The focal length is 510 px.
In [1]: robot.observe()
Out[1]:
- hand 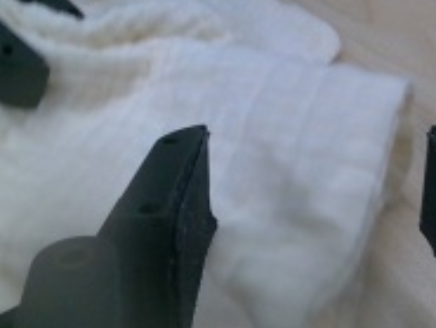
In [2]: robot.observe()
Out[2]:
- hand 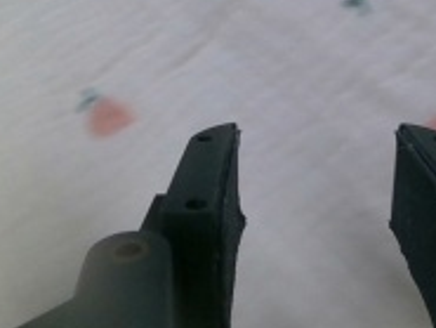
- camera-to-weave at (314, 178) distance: 14.7 centimetres.
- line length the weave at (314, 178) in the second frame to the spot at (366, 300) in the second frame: 3.7 centimetres.
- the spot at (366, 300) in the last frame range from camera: 12.7 centimetres.
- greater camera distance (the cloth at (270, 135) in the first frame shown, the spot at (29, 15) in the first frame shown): The spot at (29, 15) in the first frame shown.
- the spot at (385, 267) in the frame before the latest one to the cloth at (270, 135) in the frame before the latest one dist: 5.2 centimetres.
